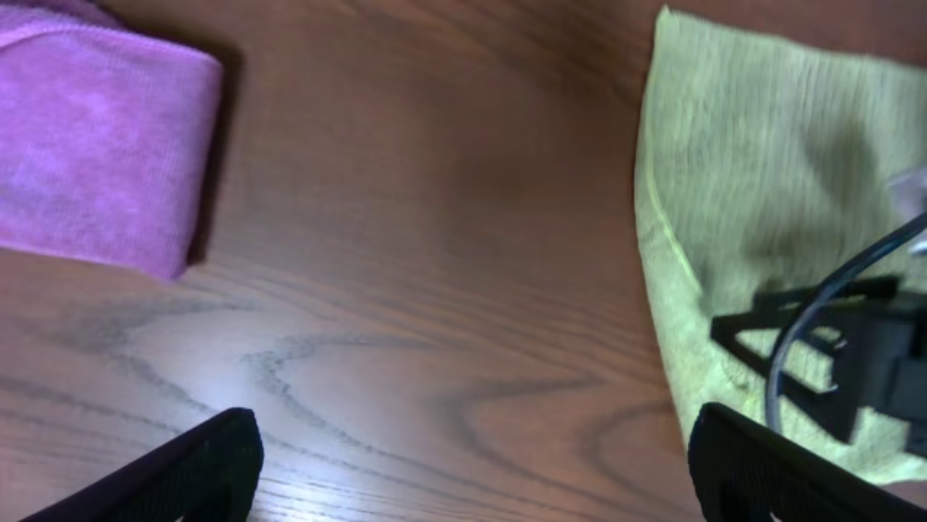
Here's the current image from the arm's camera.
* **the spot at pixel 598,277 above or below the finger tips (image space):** Above
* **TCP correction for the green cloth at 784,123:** Right: 22 cm and up: 2 cm
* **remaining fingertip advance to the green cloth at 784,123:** 27 cm
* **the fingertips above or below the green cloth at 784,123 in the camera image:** Below
